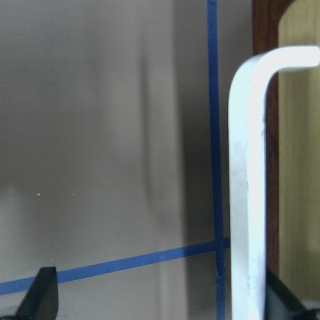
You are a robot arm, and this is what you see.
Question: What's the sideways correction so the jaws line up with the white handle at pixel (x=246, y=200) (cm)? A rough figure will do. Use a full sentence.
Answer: Measured left/right from the fingertips, the white handle at pixel (x=246, y=200) sits 4 cm right.

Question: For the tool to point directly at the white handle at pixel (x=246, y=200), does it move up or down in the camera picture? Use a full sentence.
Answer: For the fingers to point right at the white handle at pixel (x=246, y=200), the wrist-cam view says move up.

